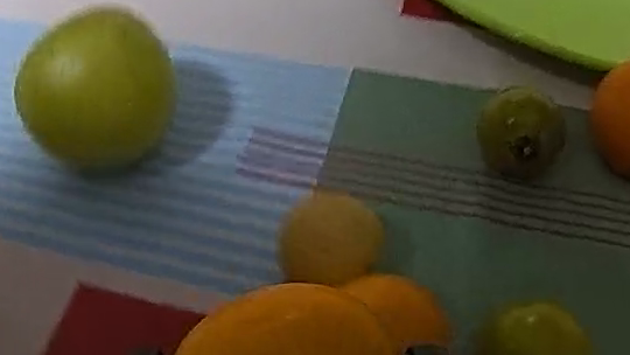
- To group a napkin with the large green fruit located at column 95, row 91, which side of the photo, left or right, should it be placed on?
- Left
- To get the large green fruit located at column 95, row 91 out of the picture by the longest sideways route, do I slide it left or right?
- Right
